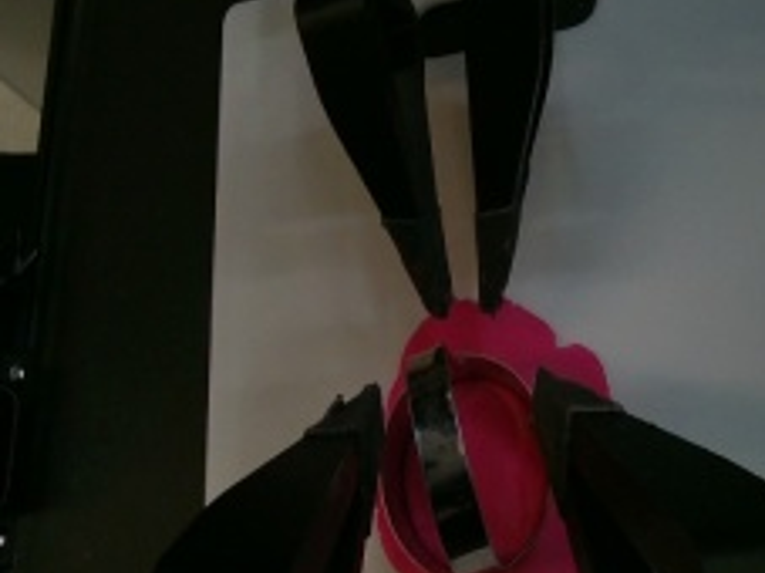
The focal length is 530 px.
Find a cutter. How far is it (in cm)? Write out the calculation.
Position in the image: (463, 483)
Endpoints: (421, 471), (467, 460)
Apparent size = sqrt((467 - 421)**2 + (471 - 460)**2) = 47 px
Real size ~ 1.2 cm
Depth = focal length * real size / apparent size = 530 * 1.2 / 47 = 13.5 cm
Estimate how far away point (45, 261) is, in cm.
26.4
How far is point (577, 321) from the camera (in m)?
0.21
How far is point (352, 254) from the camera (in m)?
0.23
